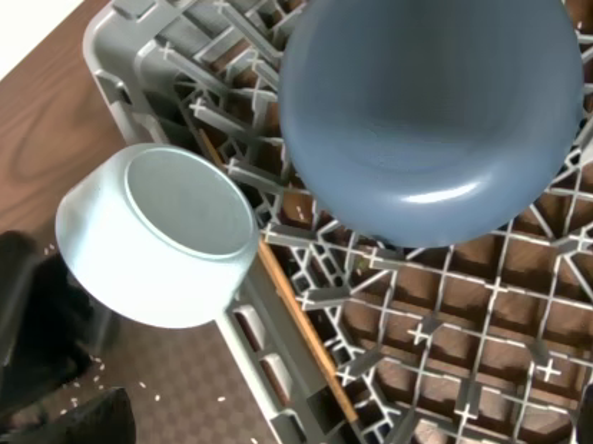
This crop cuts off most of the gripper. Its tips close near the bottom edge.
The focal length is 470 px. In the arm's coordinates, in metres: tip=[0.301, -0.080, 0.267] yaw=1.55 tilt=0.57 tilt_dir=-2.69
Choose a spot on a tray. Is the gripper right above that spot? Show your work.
Tray: at (470, 330)
Where the gripper would land: (459, 326)
Gap right in the picture ≈ 0.008 m
Gap up in the picture ≈ -0.002 m
Picture right, in the arm's axes = (cos(yaw), sin(yaw)) = (cos(1.55), sin(1.55)) = (0.021, 1.000)
Picture up, in the arm's axes = (-sin(yaw), cos(yaw)) = (-1.000, 0.021)
Move = gap right * picture right + gap up * picture up = 0.008 * (0.021, 1.000) + (-0.002) * (-1.000, 0.021) = (0.002, 0.008) m
Target = tip + move = (0.301, -0.080) + (0.002, 0.008) = (0.303, -0.072) m
Length of the move = sqrt(0.002^2 + 0.008^2) = 0.008 m
Lined up (within 0.02 m)? 0.008 < 0.02, so yes
